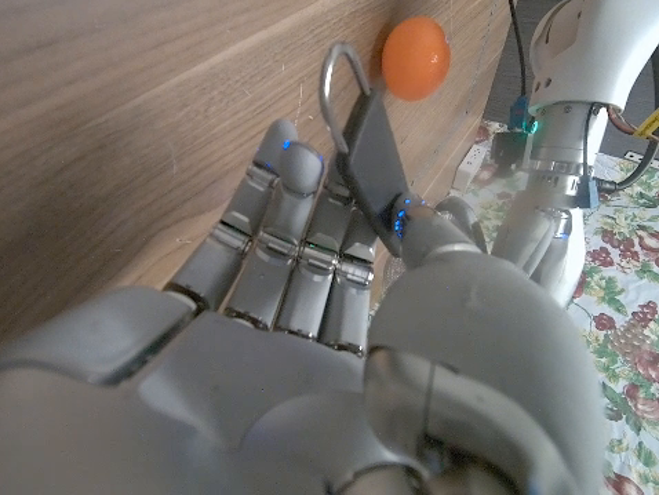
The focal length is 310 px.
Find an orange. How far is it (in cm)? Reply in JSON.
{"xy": [415, 57], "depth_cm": 30.4}
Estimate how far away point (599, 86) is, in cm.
25.3
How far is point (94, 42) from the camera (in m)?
0.142
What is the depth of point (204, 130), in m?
0.205
